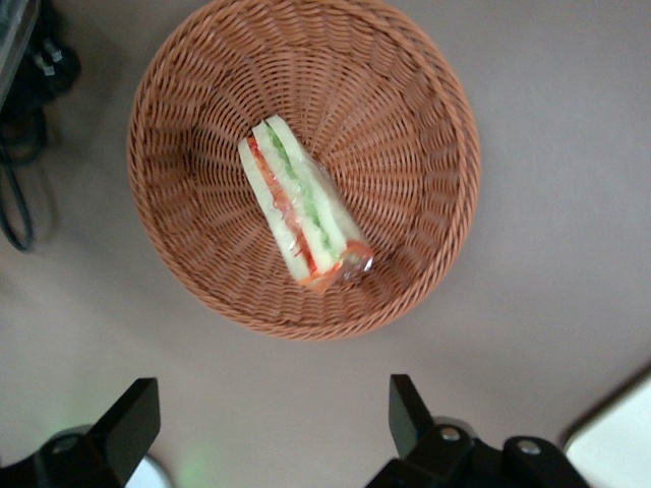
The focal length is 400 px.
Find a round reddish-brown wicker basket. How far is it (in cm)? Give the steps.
Pixel: (428, 112)
Edge pixels: (128, 169), (479, 169)
Size in pixels = 479 - 128 = 351 px
Real size ≈ 29.0 cm
Distance = focal length · real size / size in pixels = 400 · 29.0 / 351 = 33.0 cm
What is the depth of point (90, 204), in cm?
41.8
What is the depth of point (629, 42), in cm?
30.1
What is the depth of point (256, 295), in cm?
39.1
